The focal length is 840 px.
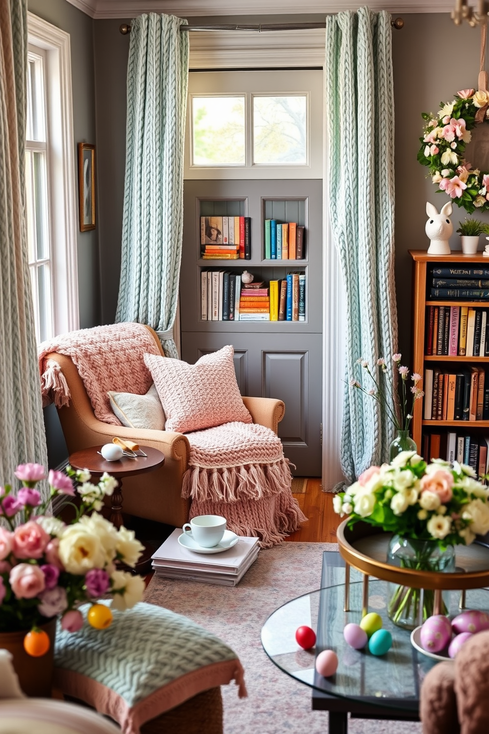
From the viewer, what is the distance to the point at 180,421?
379 centimetres

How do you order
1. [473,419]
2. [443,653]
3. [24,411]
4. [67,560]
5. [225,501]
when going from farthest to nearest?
[473,419], [225,501], [24,411], [443,653], [67,560]

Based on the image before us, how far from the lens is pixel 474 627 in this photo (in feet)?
6.86

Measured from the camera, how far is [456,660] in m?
1.53

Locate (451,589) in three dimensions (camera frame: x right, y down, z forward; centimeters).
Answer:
(49, 53, 200)

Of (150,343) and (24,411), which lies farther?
(150,343)

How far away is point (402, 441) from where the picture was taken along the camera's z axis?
392 cm

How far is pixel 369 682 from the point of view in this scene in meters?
1.97

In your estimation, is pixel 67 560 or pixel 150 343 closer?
pixel 67 560

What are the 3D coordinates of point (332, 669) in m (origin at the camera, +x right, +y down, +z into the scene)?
(0.21, 0.72, 2.00)

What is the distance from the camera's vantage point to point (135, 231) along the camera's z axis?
430cm

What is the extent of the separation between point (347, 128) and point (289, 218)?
64 centimetres

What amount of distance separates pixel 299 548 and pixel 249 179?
6.54 ft

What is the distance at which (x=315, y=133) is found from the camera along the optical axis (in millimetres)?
4434

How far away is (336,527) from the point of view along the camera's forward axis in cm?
395

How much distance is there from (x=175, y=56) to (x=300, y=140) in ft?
2.57

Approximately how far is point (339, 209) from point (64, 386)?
1.65 m

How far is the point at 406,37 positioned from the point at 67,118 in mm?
1719

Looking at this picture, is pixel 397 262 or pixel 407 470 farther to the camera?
pixel 397 262

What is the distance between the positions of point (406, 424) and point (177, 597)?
4.81ft

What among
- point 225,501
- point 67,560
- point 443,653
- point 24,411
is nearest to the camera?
point 67,560

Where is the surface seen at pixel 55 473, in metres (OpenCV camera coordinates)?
(-0.39, 0.22, 1.76)

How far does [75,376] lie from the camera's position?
3.62 metres
